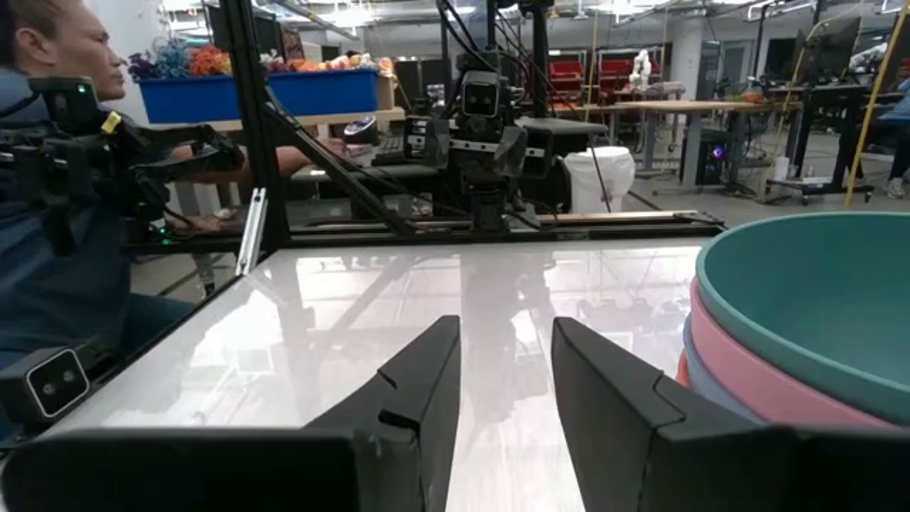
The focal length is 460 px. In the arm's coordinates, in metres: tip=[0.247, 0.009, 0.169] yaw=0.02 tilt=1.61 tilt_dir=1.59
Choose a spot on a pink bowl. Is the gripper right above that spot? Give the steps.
Pink bowl: pixel (769, 391)
Going straight down, the gripper lands: below the picture
Error right in the picture ≈ 0.095 m
Error up in the picture ≈ 0.035 m
Picture right, in the arm's axes = (cos(yaw), sin(yaw)) = (cos(0.02), sin(0.02)) = (1.000, 0.020)
Picture up, in the arm's axes = (-sin(yaw), cos(yaw)) = (-0.020, 1.000)
Move = error right × picture right + error up × picture up = 0.095 × (1.000, 0.020) + 0.035 × (-0.020, 1.000) = (0.094, 0.037) m
Target = tip + move = (0.247, 0.009) + (0.094, 0.037) = (0.341, 0.046) m
Length of the move = √(0.094² + 0.037²) = 0.101 m
Lined up (within 0.02 m)? 0.101 ≥ 0.02, so no
